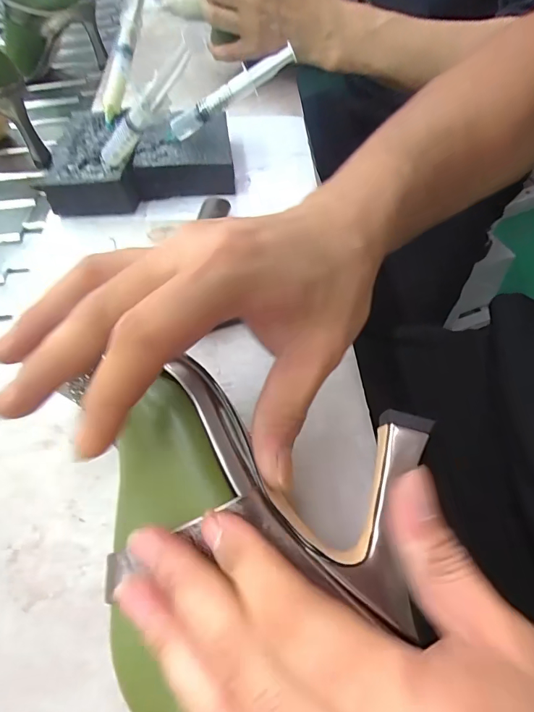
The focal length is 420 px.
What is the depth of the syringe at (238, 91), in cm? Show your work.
Edges: (166, 137), (293, 52)
True span ≈ 13.1 cm
Apparent span = √((293 − 166)² + (137 − 52)²) = 153 px
Distance from the camera = focal length × true span / apparent span = 420 × 13.1 / 153 = 36.0 cm
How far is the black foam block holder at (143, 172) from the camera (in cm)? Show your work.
Edges: (38, 182), (234, 172)
True span ≈ 18.5 cm
Apparent span = √((234 − 38)² + (182 − 172)²) = 196 px
Distance from the camera = focal length × true span / apparent span = 420 × 18.5 / 196 = 39.6 cm
